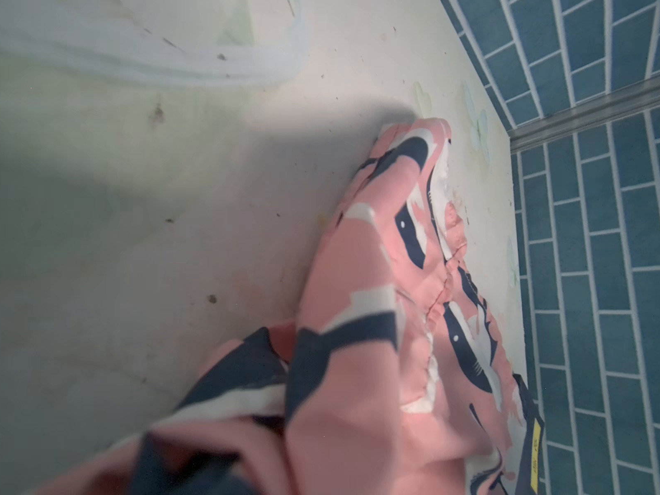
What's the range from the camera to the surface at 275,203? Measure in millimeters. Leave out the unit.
124
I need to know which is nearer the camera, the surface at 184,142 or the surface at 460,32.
surface at 184,142
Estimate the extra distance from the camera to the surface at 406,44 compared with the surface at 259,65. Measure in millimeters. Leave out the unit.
127
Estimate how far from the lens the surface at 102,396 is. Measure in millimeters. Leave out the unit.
71
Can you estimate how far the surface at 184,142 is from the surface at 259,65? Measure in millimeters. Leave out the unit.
55
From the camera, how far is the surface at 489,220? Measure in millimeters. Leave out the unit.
412
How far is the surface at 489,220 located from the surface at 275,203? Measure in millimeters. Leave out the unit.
377
